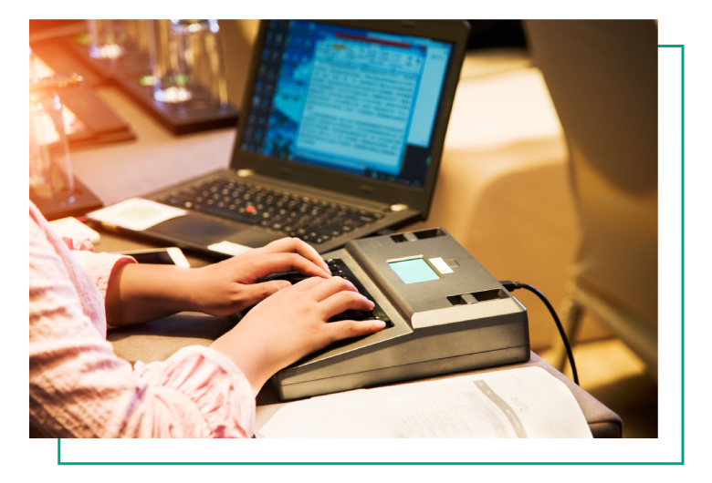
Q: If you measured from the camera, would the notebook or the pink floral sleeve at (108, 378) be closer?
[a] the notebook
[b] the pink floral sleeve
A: b
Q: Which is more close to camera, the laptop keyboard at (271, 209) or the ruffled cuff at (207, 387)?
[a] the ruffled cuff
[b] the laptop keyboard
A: a
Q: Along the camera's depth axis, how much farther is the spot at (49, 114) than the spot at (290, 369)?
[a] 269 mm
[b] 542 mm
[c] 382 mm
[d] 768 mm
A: c
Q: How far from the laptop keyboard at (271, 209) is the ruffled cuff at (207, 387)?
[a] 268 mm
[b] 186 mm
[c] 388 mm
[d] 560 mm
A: c
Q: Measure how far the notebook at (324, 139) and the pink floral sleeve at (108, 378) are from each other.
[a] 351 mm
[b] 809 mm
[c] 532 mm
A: c
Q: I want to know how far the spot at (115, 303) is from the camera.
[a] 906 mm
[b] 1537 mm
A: a
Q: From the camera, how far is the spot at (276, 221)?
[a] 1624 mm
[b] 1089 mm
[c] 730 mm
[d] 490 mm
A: b
